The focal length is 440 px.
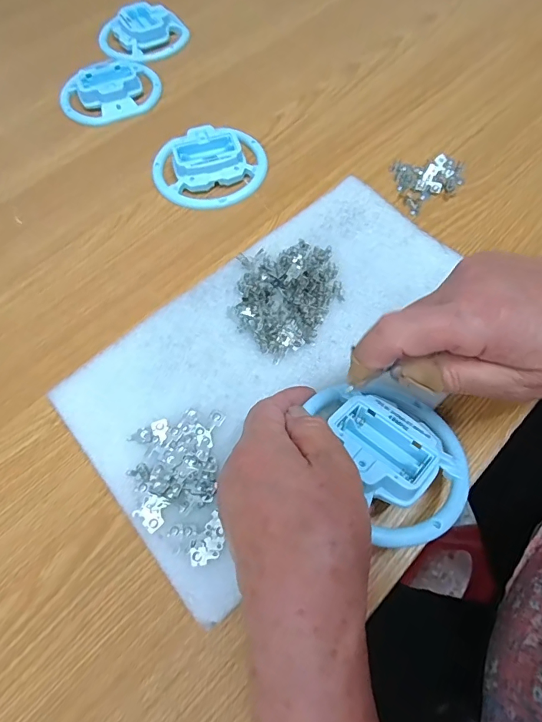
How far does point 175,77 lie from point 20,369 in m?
0.372

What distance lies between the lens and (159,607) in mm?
253

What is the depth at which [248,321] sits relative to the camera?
0.323m

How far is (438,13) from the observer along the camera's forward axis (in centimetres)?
54.0

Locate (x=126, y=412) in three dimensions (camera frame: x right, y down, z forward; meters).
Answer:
(-0.098, 0.035, 0.296)

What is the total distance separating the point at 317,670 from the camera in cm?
15.9

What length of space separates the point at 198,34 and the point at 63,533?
22.07 inches

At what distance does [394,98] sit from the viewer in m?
0.470

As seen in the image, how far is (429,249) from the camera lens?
355mm

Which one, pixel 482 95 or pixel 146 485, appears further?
pixel 482 95

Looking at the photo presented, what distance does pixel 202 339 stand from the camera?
32.0 cm

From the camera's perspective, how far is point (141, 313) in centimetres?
33.9

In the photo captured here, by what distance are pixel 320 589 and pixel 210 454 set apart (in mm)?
126

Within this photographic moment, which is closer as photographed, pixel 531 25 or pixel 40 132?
pixel 40 132

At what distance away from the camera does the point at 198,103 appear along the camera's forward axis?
18.51 inches

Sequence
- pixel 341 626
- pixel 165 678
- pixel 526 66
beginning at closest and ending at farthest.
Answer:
1. pixel 341 626
2. pixel 165 678
3. pixel 526 66

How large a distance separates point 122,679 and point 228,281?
0.858 ft

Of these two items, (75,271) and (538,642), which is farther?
(75,271)

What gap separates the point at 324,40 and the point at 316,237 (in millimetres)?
328

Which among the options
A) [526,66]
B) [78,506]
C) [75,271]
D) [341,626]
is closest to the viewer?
[341,626]

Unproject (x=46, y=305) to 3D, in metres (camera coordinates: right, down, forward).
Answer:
(-0.178, -0.044, 0.349)

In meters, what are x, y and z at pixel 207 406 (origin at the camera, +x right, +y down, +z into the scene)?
(-0.043, 0.031, 0.296)

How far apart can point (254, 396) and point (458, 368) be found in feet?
0.433
